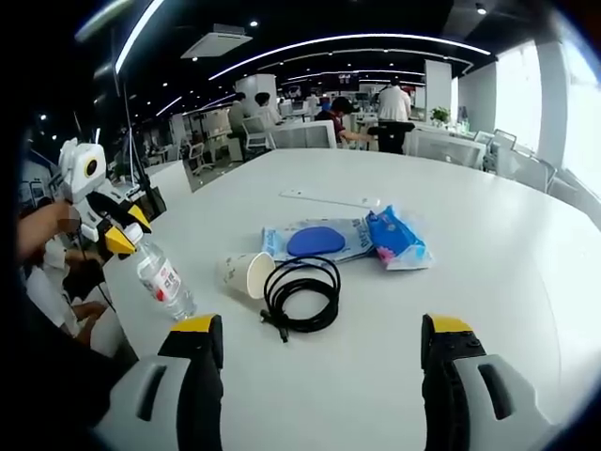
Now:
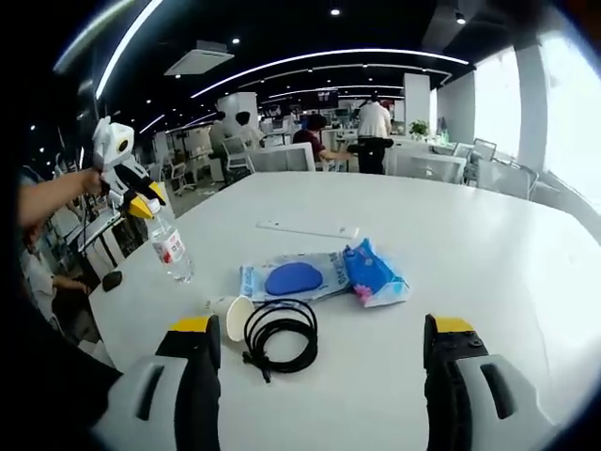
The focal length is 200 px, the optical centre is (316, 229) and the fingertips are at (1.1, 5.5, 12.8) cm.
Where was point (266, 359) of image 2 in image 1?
[285, 317]
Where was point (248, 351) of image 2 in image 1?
[266, 310]
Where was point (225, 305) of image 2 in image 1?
[246, 260]
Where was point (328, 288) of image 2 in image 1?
[350, 251]
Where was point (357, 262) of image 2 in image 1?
[380, 227]
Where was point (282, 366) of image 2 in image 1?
[300, 325]
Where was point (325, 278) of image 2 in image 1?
[347, 241]
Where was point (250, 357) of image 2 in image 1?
[268, 315]
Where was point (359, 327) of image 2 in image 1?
[381, 289]
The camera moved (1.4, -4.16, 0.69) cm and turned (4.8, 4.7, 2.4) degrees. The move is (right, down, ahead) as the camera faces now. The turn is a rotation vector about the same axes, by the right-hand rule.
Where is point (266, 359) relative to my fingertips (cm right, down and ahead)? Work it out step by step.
Match in image 1: (285, 317)
Lens distortion: too large to triangulate
Estimated depth ≈ 24.2 cm
Right of the camera ≈ -7.5 cm
Down from the camera ≈ 19.0 cm
From the fingertips = (right, down, depth) - fingertips = (-7.5, 19.0, 24.2) - (1.1, 5.5, 12.8) = (-8.6, 13.5, 11.4) cm
Between the fingers? no
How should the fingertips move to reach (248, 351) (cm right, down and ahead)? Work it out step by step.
Match in image 1: (266, 310)
Lens distortion: too large to triangulate
Estimated depth ≈ 26.3 cm
Right of the camera ≈ -11.0 cm
Down from the camera ≈ 19.6 cm
From the fingertips = (right, down, depth) - fingertips = (-11.0, 19.6, 26.3) - (1.1, 5.5, 12.8) = (-12.1, 14.1, 13.5) cm
Between the fingers? no
